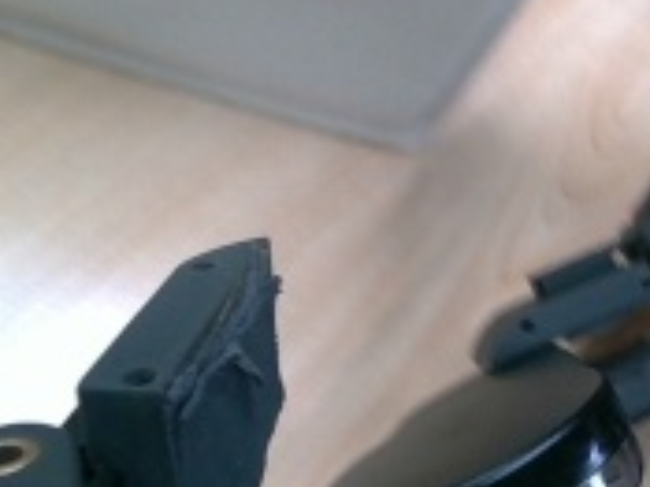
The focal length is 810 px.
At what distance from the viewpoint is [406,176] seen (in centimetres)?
23.5

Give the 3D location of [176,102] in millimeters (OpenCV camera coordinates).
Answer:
(-38, -37, 223)

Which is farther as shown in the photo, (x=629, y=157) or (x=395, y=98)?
(x=629, y=157)

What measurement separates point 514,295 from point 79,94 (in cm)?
12.6

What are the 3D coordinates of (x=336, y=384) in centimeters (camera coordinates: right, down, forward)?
(0.3, 3.3, 19.1)

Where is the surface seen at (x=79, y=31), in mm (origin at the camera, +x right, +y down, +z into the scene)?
(-60, -53, 215)

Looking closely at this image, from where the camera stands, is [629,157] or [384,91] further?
[629,157]

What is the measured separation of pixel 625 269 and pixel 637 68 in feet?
0.55

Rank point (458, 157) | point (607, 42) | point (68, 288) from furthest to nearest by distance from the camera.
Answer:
1. point (607, 42)
2. point (458, 157)
3. point (68, 288)

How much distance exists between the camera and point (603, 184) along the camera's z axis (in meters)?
0.26

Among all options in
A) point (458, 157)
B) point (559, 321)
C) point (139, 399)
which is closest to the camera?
point (139, 399)

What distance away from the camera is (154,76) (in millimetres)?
225

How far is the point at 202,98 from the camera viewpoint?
0.23 meters

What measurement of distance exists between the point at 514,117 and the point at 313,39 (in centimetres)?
8.9

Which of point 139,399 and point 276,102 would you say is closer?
point 139,399

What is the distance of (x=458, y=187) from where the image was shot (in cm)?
23.9

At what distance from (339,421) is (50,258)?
74 millimetres

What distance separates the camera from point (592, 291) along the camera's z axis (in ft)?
0.54

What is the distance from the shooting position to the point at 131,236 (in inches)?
7.74

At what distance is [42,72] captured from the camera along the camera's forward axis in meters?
0.21

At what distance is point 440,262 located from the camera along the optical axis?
8.70 inches

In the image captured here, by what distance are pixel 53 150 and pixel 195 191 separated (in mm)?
34
